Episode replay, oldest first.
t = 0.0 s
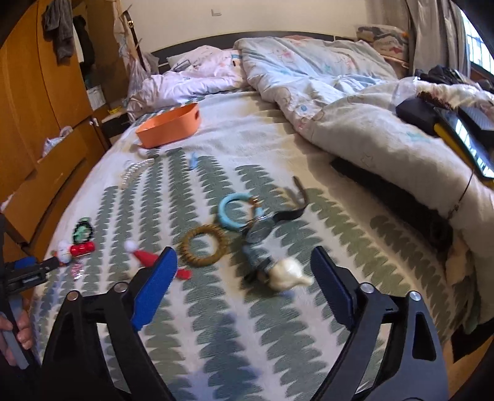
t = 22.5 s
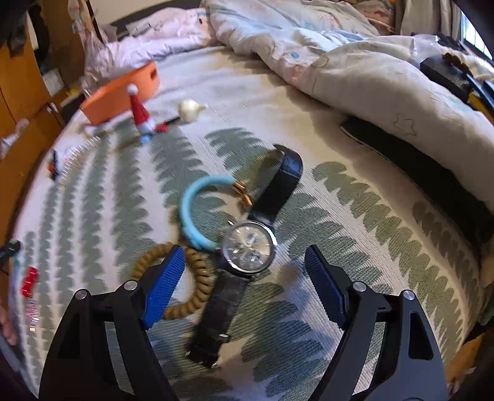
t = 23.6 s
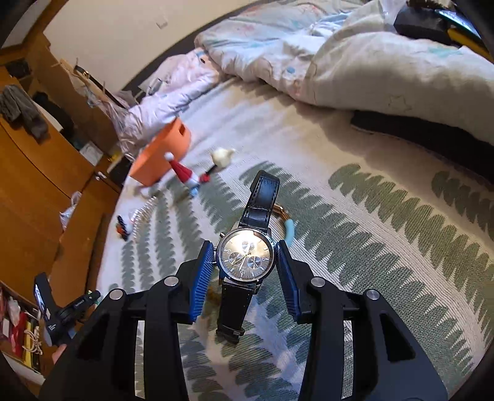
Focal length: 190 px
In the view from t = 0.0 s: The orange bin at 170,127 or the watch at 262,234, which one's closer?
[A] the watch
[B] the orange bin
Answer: A
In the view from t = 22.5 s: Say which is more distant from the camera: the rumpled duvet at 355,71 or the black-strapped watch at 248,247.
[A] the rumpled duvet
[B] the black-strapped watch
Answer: A
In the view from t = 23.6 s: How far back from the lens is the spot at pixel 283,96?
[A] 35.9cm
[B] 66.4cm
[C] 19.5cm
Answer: A
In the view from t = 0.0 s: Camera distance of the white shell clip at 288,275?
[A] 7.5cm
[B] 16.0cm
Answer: B
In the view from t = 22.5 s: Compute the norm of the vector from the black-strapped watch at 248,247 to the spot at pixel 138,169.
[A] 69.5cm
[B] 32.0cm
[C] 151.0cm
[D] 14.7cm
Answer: D
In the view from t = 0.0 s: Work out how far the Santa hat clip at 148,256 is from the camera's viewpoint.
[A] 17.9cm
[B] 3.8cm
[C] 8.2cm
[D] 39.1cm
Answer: A
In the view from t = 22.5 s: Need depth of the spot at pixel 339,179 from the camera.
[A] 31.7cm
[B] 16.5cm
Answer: B
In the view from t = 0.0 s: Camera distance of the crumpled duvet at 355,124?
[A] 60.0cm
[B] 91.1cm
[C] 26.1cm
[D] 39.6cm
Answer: C
